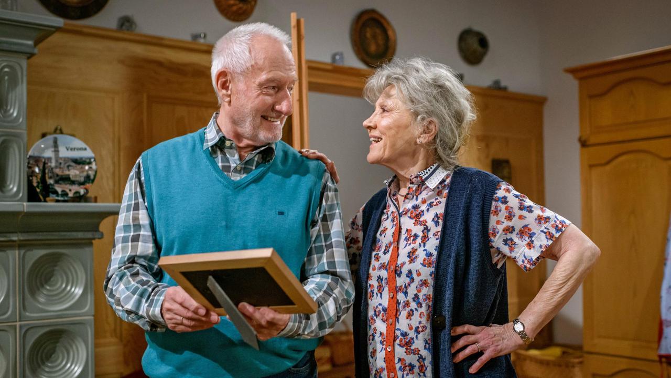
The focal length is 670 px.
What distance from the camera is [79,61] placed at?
11.9 ft

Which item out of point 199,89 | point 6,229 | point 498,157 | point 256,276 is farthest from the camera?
point 498,157

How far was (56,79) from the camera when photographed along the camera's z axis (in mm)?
3555

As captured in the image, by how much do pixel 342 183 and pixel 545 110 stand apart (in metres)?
2.16

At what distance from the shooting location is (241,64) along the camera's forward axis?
1.70m

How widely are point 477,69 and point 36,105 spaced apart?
143 inches

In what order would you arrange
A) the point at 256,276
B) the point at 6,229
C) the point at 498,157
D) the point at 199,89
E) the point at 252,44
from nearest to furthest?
the point at 256,276, the point at 252,44, the point at 6,229, the point at 199,89, the point at 498,157

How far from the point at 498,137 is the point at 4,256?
4.24 m

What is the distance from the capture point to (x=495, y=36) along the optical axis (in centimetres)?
595

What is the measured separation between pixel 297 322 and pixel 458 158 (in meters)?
0.79

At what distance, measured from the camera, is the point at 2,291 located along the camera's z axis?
255 cm

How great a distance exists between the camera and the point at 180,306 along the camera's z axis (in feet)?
4.59

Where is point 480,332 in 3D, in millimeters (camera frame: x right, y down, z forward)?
(379, 374, 1767)

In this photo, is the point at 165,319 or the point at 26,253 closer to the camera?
the point at 165,319

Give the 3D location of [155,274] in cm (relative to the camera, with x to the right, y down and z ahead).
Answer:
(-43, 21, 163)

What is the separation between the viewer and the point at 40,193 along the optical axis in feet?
8.78

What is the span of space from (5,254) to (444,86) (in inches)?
69.0

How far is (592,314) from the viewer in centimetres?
473

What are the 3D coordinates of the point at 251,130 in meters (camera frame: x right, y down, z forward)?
(-0.21, -0.15, 1.69)

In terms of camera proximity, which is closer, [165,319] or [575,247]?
[165,319]

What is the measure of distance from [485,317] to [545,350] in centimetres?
391

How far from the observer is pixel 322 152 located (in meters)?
5.22

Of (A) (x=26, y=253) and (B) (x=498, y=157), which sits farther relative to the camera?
(B) (x=498, y=157)
